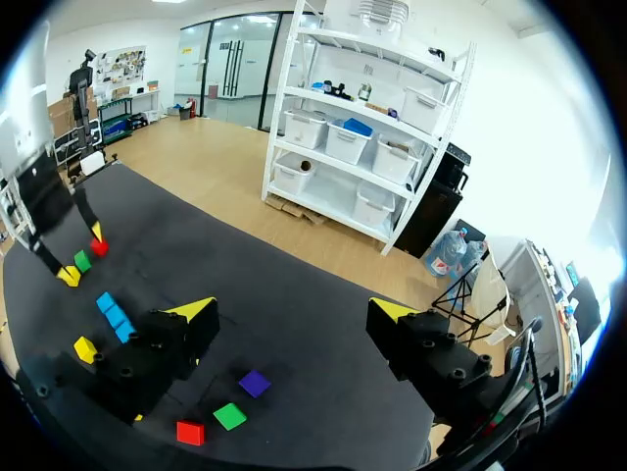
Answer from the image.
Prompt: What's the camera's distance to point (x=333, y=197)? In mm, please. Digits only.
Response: 1714

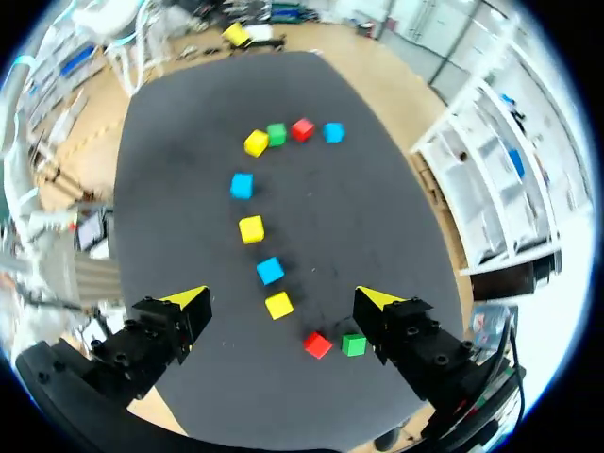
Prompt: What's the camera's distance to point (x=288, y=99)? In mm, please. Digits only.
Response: 430

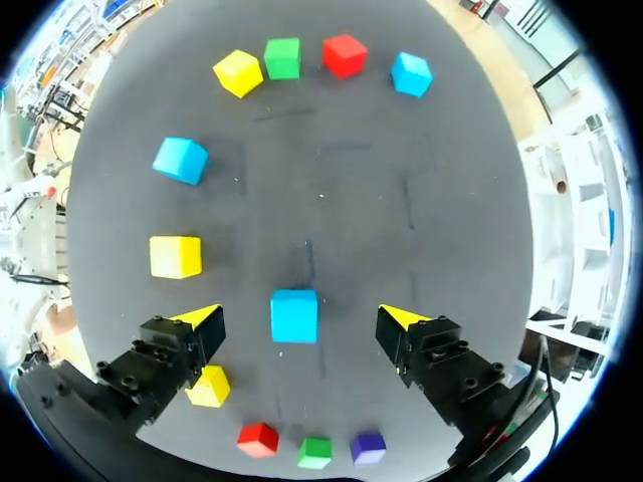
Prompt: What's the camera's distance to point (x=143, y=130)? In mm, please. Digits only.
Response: 165

